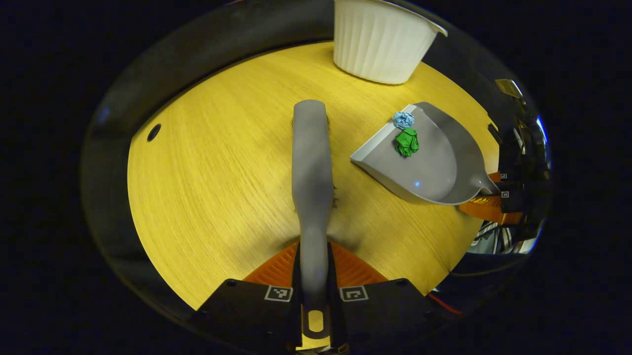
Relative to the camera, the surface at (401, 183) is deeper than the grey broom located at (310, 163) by 5 cm.
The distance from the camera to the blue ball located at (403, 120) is 18 cm.
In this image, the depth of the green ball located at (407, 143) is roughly 17 cm.
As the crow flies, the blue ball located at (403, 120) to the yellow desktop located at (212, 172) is 26 cm.
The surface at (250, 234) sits 14 cm from the camera.
